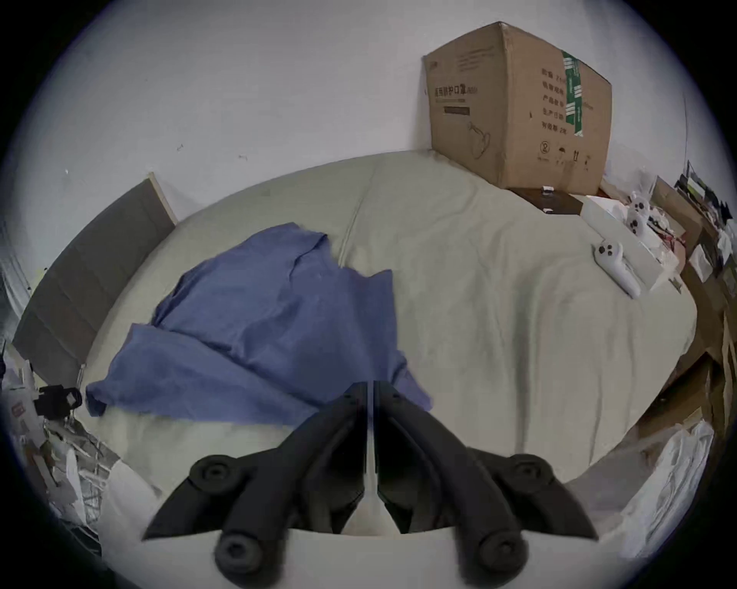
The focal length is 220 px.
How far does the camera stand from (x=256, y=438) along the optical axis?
0.554ft

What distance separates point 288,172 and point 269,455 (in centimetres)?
114.8

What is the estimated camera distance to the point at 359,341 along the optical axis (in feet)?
0.747

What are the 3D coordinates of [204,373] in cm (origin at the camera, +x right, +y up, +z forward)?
(-21.2, -10.2, 21.8)

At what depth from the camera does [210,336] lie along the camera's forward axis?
0.857 feet

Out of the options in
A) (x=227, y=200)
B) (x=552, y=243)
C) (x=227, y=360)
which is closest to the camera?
(x=227, y=360)

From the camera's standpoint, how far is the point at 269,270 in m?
0.338

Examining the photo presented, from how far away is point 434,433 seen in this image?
0.210 feet

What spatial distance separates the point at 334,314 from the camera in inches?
10.22

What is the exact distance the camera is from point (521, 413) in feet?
0.486

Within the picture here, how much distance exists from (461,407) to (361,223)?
0.356m

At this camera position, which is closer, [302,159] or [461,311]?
[461,311]

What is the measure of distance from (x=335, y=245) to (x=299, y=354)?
20.9 centimetres

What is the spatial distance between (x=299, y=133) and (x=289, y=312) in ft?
3.129

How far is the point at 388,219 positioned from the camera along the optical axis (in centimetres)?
41.1

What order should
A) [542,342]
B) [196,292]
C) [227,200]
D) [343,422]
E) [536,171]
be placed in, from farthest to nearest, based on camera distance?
[227,200]
[536,171]
[196,292]
[542,342]
[343,422]

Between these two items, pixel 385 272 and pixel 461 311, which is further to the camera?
pixel 385 272

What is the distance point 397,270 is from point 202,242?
625 mm

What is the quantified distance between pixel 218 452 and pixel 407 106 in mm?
1249

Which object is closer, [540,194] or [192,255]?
[540,194]

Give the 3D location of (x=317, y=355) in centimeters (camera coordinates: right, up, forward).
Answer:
(-5.5, -6.5, 22.5)

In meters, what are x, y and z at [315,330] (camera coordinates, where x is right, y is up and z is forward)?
(-0.062, -0.042, 0.248)

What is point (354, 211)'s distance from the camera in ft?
1.499
